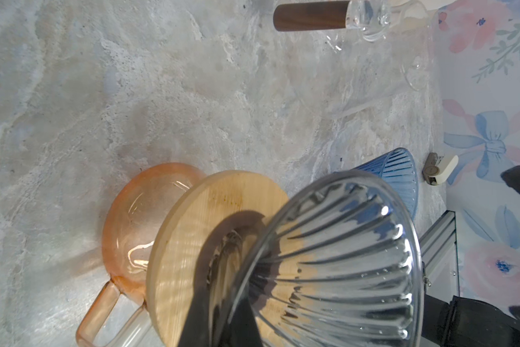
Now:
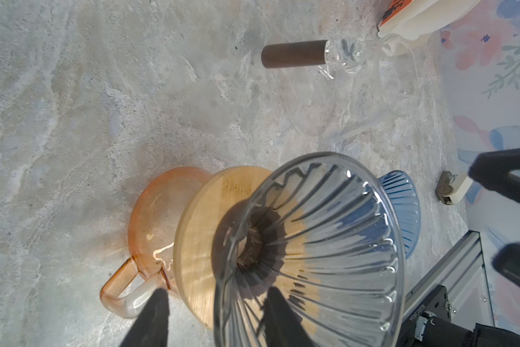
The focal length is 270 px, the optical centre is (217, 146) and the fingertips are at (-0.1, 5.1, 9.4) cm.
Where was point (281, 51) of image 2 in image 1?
[297, 10]
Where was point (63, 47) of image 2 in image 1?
out of view
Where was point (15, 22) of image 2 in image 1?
out of view
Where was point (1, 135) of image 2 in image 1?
out of view
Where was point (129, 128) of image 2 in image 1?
[127, 88]
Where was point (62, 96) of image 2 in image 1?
[49, 44]
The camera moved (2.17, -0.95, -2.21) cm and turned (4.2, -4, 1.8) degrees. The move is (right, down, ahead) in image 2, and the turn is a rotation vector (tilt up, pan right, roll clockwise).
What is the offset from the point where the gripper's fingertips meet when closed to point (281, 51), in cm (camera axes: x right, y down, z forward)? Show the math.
Match in image 1: (297, 10)
Lens distortion: small
With the camera's turn undone = (297, 10) rotated by (-4.2, 4, -1.8) degrees = (311, 29)
Disparity in x = 311 - 281 = 30 px
Pixels from centre = 311 - 217 = 94 px
Depth = (focal length · move right - pixels from centre · move ahead) / disparity = (270 · 2.17 - 94 · (-2.21)) / 30 = (585.9 - (-207.74)) / 30 = 793.64 / 30 = 26.5 cm
Right of the camera ≈ 6.3 cm
Down from the camera ≈ -8.8 cm
From the fingertips = (right, down, depth) - fingertips = (6.3, -8.8, 26.5) - (-0.1, 5.1, 9.4) = (6.4, -13.9, 17.1) cm
Between the fingers? no
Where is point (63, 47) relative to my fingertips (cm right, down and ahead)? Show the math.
Match in image 1: out of view, so can't triangulate
Depth by eye ≈ 21.5 cm
Right of the camera ≈ -12.3 cm
Down from the camera ≈ -7.4 cm
From the fingertips = (right, down, depth) - fingertips = (-12.3, -7.4, 21.5) - (-0.1, 5.1, 9.4) = (-12.2, -12.5, 12.1) cm
Between the fingers? no
